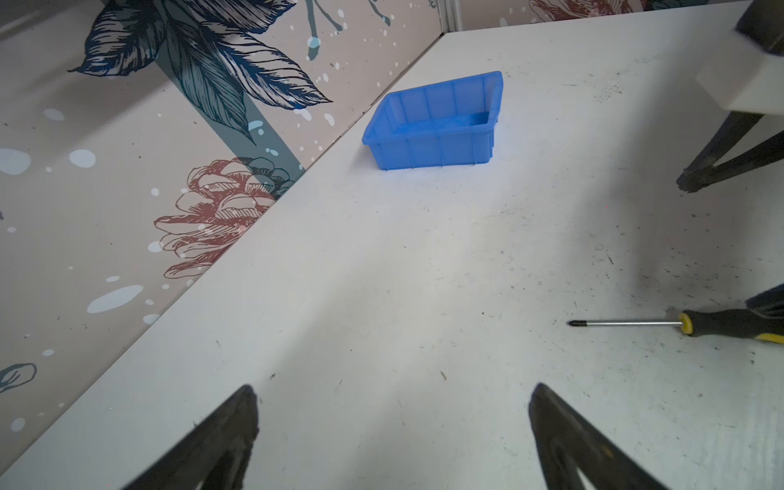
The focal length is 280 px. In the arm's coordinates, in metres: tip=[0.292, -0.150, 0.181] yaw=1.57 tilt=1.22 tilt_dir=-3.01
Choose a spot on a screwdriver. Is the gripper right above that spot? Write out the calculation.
Screwdriver: at (698, 320)
Going straight down, the gripper lands at: (463, 456)
Gap right in the picture ≈ 0.187 m
Gap up in the picture ≈ 0.066 m
Picture right, in the arm's axes = (cos(yaw), sin(yaw)) = (cos(1.57), sin(1.57)) = (0.001, 1.000)
Picture up, in the arm's axes = (-sin(yaw), cos(yaw)) = (-1.000, 0.001)
Move = gap right × picture right + gap up × picture up = 0.187 × (0.001, 1.000) + 0.066 × (-1.000, 0.001) = (-0.066, 0.187) m
New position = tip + move = (0.292, -0.150) + (-0.066, 0.187) = (0.226, 0.037) m
Distance to move = √((-0.066)² + 0.187²) = 0.198 m
Lined up (within 0.02 m)? 0.198 ≥ 0.02, so no
